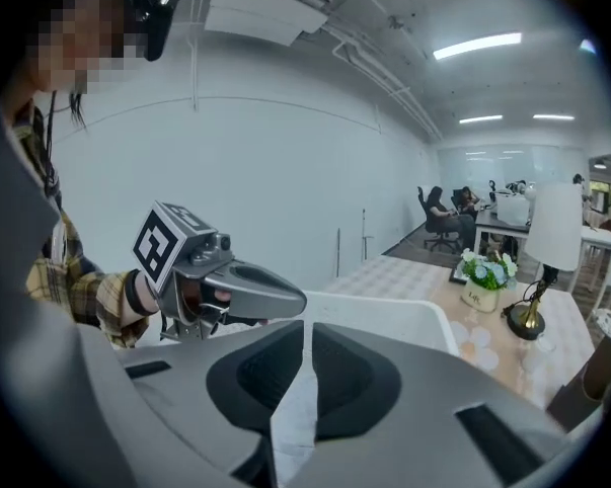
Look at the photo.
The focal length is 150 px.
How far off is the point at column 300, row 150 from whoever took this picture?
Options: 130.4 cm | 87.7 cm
130.4 cm
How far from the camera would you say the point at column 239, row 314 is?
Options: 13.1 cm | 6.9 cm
13.1 cm
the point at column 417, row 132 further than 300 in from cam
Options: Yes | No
No
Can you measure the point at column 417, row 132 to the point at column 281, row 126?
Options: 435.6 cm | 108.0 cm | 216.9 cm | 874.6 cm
435.6 cm
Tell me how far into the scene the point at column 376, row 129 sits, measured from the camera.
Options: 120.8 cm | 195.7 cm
195.7 cm
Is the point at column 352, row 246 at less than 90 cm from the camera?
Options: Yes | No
No
